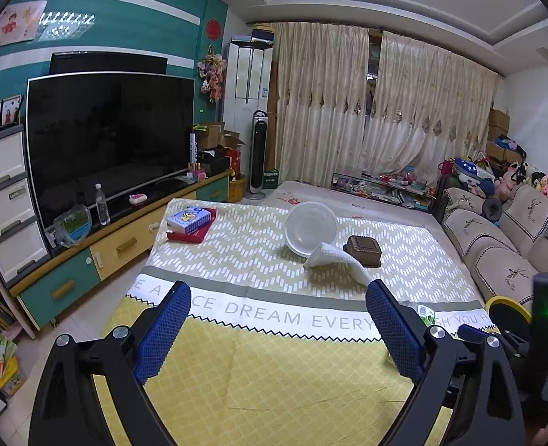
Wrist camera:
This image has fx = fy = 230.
which is nearer, the brown lidded box at (364, 251) or the TV at (109, 140)
Reply in plain English. Answer: I'd say the brown lidded box.
The white towel at (338, 258) and the tipped white bowl at (311, 229): which one is nearer to the camera? Reply in plain English. Answer: That would be the white towel.
Guess how far the surface at (356, 395) is from the lens. (in centimetres) Reply in plain English. Answer: Its depth is about 17.7cm.
Say whether the red book at (195, 237) is located less than 97cm from the camera that shot this. Write 1 for yes and 0 for no. Answer: 1
Tell me how far into the scene the surface at (344, 42) sits, measured from the camera. (in centimetres) Reply in plain English. Answer: Roughly 207.7cm.
